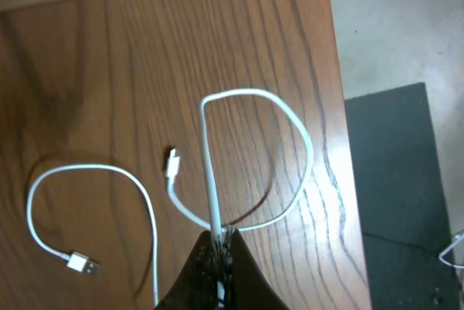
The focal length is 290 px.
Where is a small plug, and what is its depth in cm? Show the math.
Position in the image: (80, 264)
Edges: (70, 258), (97, 270)
Span in the image = sqrt((97 - 70)^2 + (270 - 258)^2) = 30 px
Actual span: about 2.6 cm
Depth = focal length * actual span / span in the image = 290 * 2.6 / 30 = 25.1 cm
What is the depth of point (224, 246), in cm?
7.9
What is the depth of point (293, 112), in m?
0.250
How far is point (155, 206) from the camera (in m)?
0.253
